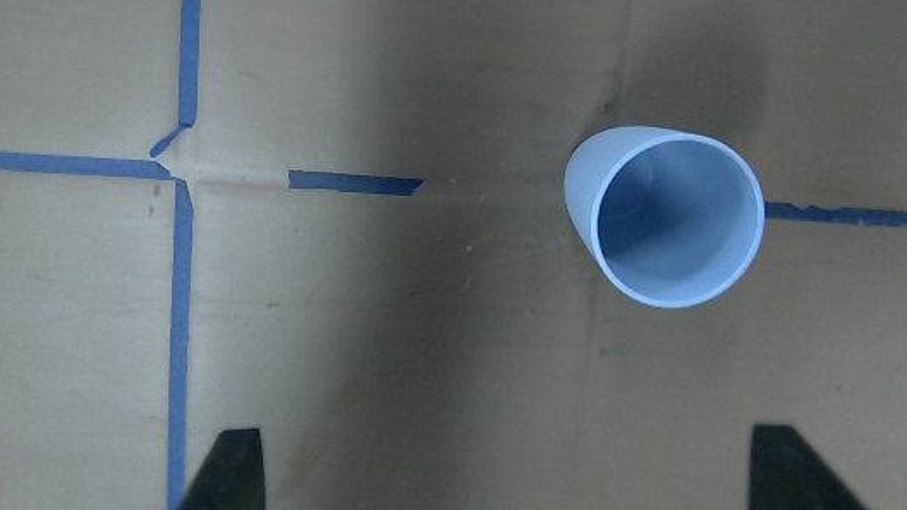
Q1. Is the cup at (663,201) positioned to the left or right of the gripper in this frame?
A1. Right, as far as I can tell.

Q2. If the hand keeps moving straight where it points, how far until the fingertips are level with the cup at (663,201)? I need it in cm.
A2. About 28.1 cm.

